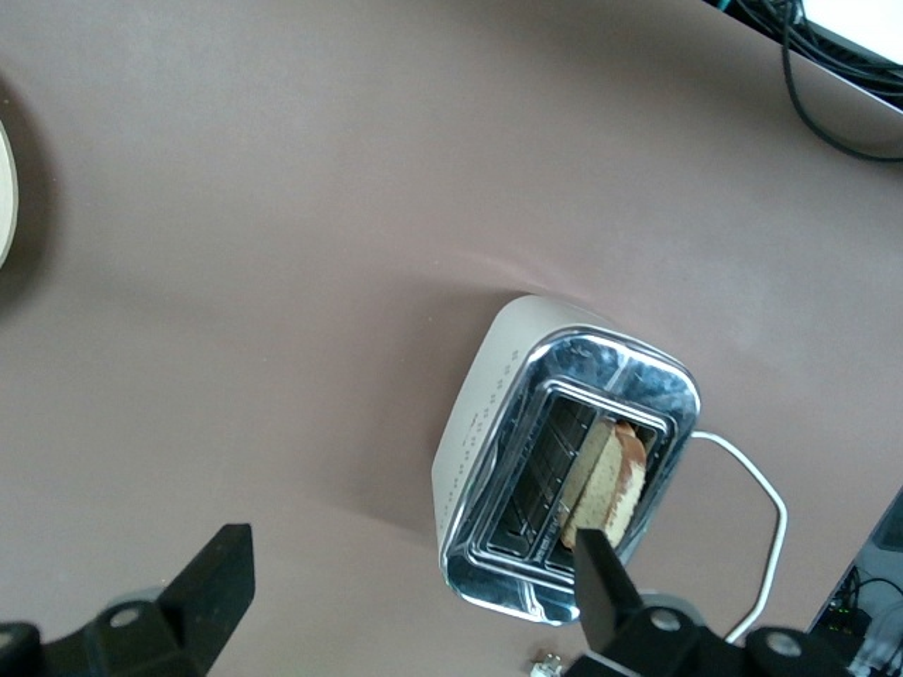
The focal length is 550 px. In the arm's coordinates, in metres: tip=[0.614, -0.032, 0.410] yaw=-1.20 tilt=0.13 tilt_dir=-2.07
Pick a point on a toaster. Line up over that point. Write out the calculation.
Toaster: at (553, 373)
Spot straight below the gripper: (407, 315)
Offset right in the picture ≈ 0.105 m
Offset up in the picture ≈ -0.015 m
Picture right, in the arm's axes = (cos(yaw), sin(yaw)) = (cos(-1.20), sin(-1.20)) = (0.362, -0.932)
Picture up, in the arm's axes = (-sin(yaw), cos(yaw)) = (0.932, 0.362)
Move = offset right · picture right + offset up · picture up = 0.105 · (0.362, -0.932) + (-0.015) · (0.932, 0.362) = (0.024, -0.103) m
Target = tip + move = (0.614, -0.032) + (0.024, -0.103) = (0.638, -0.135) m
Length of the move = √(0.024² + (-0.103)²) = 0.106 m
Lined up already (within 0.02 m)? 0.106 ≥ 0.02, so no
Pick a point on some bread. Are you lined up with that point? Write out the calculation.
Bread: at (607, 476)
Spot straight below the gripper: (407, 315)
Offset right in the picture ≈ 0.141 m
Offset up in the picture ≈ -0.089 m
Picture right, in the arm's axes = (cos(yaw), sin(yaw)) = (cos(-1.20), sin(-1.20)) = (0.362, -0.932)
Picture up, in the arm's axes = (-sin(yaw), cos(yaw)) = (0.932, 0.362)
Move = offset right · picture right + offset up · picture up = 0.141 · (0.362, -0.932) + (-0.089) · (0.932, 0.362) = (-0.032, -0.164) m
Target = tip + move = (0.614, -0.032) + (-0.032, -0.164) = (0.582, -0.196) m
Length of the move = √((-0.032)² + (-0.164)²) = 0.167 m
Lined up (within 0.02 m)? 0.167 ≥ 0.02, so no
